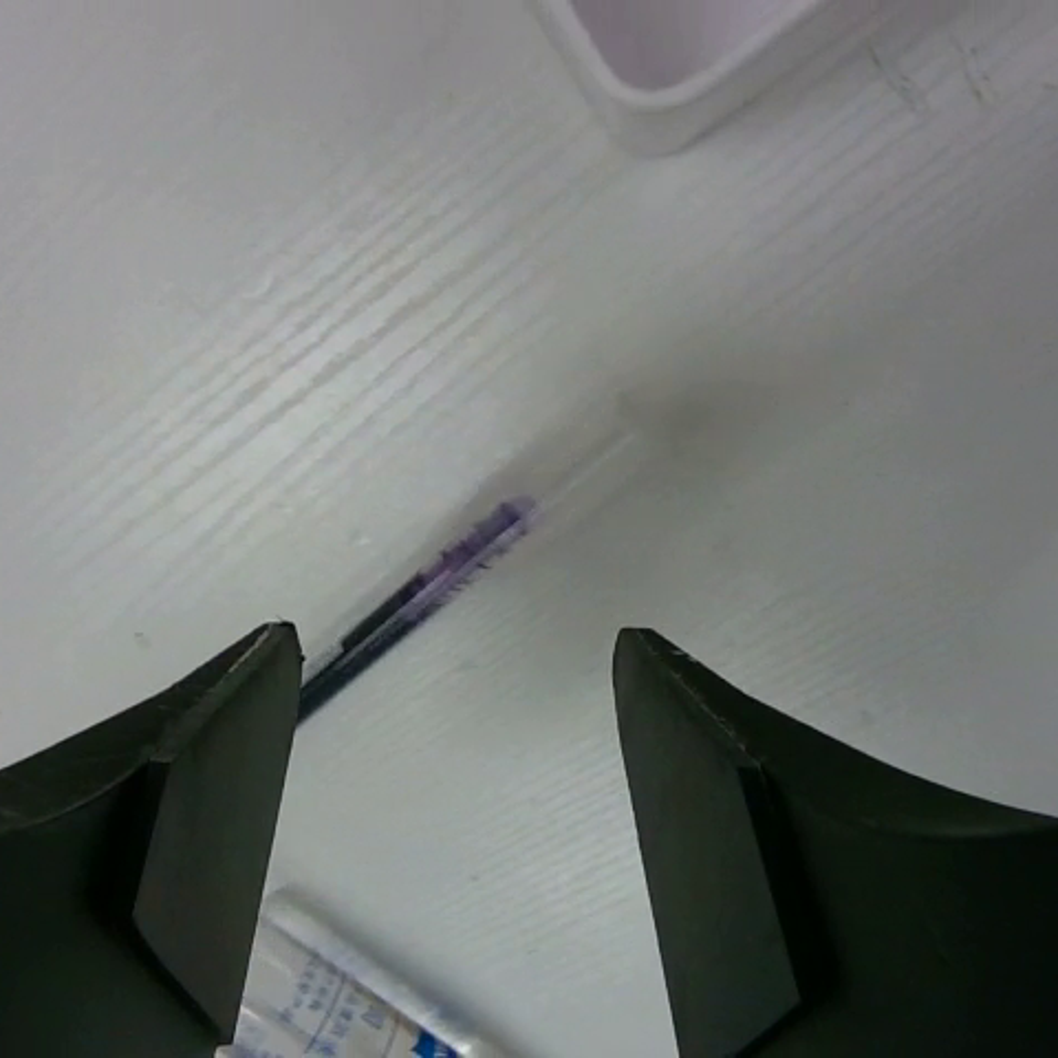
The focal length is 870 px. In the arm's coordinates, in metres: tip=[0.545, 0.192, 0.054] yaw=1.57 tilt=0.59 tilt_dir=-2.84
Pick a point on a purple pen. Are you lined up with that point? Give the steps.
Purple pen: pixel (508, 523)
Spot straight below the gripper: (497, 559)
Offset right in the picture: about 0.002 m
Offset up in the picture: about 0.008 m
Picture right, in the arm's axes = (cos(yaw), sin(yaw)) = (cos(1.57), sin(1.57)) = (0.001, 1.000)
Picture up, in the arm's axes = (-sin(yaw), cos(yaw)) = (-1.000, 0.001)
Move = offset right * picture right + offset up * picture up = 0.002 * (0.001, 1.000) + 0.008 * (-1.000, 0.001) = (-0.008, 0.002) m
Goal = tip + move = (0.545, 0.192) + (-0.008, 0.002) = (0.537, 0.194) m
Length of the move = sqrt((-0.008)^2 + 0.002^2) = 0.008 m
Lined up (within 0.02 m)? 0.008 < 0.02, so yes
